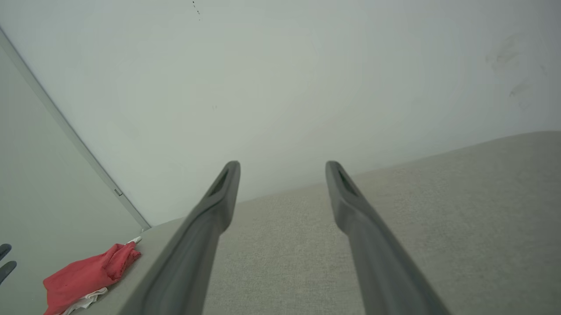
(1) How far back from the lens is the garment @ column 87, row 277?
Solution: 41.8 cm
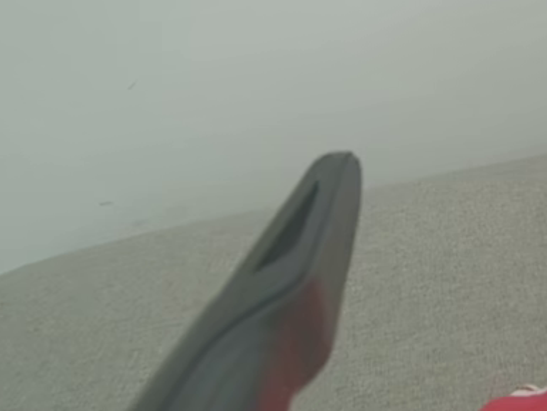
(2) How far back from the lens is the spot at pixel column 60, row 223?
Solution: 77.4 cm
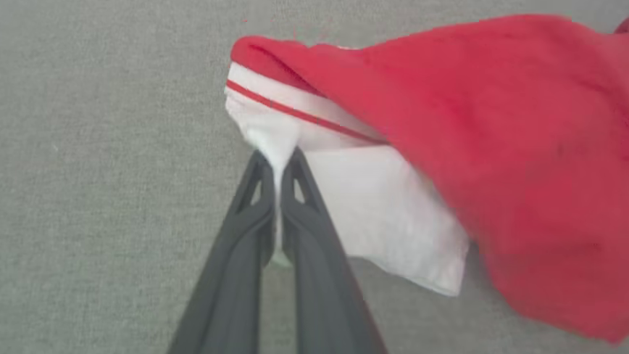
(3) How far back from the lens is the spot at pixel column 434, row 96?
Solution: 15.4 cm
